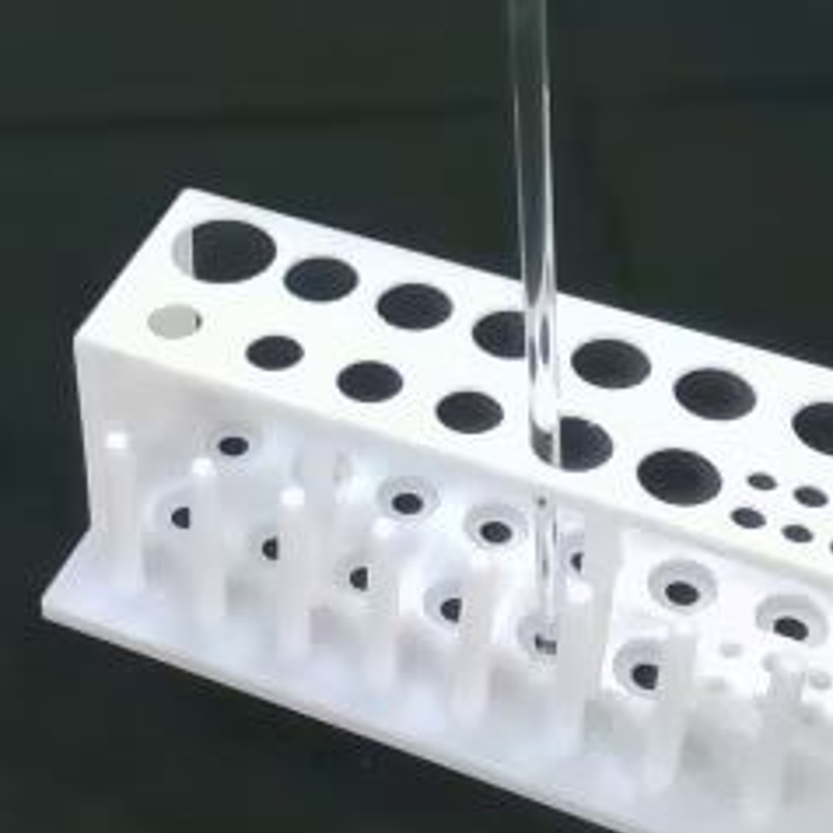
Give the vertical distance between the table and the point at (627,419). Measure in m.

0.09

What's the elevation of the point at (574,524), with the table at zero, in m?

0.08

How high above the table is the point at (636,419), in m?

0.09

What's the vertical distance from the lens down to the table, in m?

0.50

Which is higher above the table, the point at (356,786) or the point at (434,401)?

point at (434,401)

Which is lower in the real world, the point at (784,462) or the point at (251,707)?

point at (251,707)

